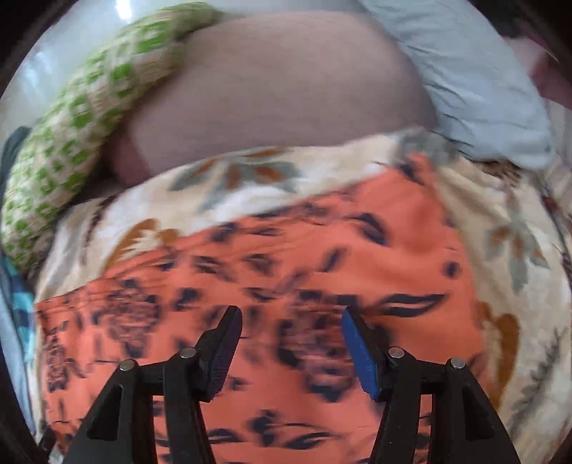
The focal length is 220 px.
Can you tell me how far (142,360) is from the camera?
0.146 metres

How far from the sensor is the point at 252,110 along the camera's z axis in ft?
0.819

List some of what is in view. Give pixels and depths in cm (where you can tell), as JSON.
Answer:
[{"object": "orange cloth", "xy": [268, 257], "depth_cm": 17.3}, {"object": "green pillow", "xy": [72, 143]}, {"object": "blanket", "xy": [518, 232]}]

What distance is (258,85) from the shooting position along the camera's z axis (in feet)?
0.745

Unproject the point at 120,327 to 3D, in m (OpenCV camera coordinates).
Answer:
(-0.169, 0.076, 0.160)

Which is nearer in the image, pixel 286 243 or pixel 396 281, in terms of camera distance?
pixel 396 281

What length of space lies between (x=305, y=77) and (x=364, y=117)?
0.344 ft

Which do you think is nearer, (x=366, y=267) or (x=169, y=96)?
(x=366, y=267)

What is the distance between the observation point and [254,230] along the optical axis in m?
0.190

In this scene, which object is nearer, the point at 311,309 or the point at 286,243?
the point at 311,309

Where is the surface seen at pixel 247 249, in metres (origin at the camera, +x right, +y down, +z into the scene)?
(-0.035, -0.001, 0.181)

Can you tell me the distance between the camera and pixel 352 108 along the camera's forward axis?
0.846 ft

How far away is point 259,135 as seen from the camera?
276 mm

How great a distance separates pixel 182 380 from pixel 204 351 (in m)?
0.018

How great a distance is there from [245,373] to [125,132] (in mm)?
354

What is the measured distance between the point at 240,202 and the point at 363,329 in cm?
18.7

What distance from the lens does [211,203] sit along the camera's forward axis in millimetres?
238

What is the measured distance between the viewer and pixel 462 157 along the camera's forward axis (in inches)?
7.60
